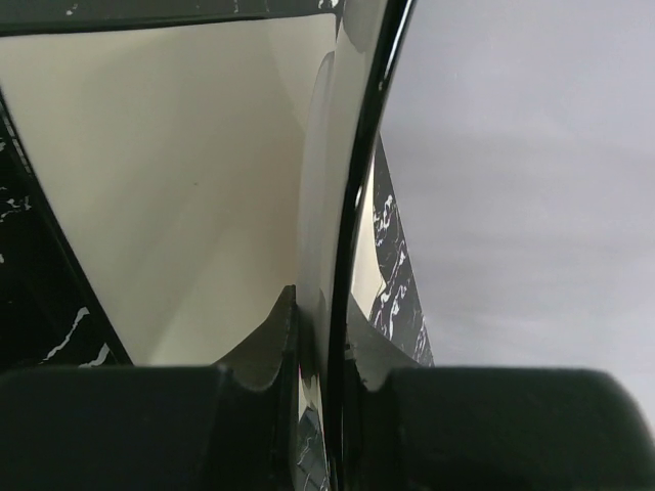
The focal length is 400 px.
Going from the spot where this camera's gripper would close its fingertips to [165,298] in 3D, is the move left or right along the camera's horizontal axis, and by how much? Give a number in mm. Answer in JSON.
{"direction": "left", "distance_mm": 66}

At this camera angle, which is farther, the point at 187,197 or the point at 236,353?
the point at 187,197

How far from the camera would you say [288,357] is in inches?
3.49

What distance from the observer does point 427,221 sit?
46.7cm

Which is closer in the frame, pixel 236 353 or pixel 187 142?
pixel 236 353

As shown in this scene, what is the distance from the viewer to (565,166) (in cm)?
36.3

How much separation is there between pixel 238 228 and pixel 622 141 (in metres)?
0.329

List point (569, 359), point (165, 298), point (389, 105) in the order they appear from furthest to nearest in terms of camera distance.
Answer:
point (569, 359), point (389, 105), point (165, 298)

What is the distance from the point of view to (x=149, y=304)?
15.8 centimetres

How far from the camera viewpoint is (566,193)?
0.380 meters

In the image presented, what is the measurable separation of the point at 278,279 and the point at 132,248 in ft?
0.337

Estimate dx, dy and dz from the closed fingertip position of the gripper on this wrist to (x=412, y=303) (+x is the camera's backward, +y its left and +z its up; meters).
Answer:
(-0.387, -0.115, -0.053)

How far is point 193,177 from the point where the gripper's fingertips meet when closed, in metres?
0.078

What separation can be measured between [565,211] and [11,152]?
430 mm

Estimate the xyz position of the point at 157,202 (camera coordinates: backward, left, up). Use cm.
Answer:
(-15.5, 6.7, 1.8)

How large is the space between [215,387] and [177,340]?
0.143 meters

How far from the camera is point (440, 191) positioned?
432mm

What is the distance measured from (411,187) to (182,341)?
1.083 feet

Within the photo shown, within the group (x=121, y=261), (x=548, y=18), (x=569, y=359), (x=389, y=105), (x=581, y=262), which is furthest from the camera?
(x=569, y=359)

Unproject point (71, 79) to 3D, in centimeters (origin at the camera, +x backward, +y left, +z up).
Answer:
(-11.9, 7.8, 5.1)

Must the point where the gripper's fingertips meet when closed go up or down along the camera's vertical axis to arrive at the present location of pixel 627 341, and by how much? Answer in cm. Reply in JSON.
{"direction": "down", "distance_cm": 9.4}

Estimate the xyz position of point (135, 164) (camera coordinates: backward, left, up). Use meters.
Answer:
(-0.144, 0.070, 0.031)

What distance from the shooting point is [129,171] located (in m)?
0.142

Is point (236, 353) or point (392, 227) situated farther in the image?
point (392, 227)

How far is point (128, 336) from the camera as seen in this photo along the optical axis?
0.495ft

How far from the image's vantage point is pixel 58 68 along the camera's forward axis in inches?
4.53

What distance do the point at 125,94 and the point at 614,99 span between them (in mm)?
351
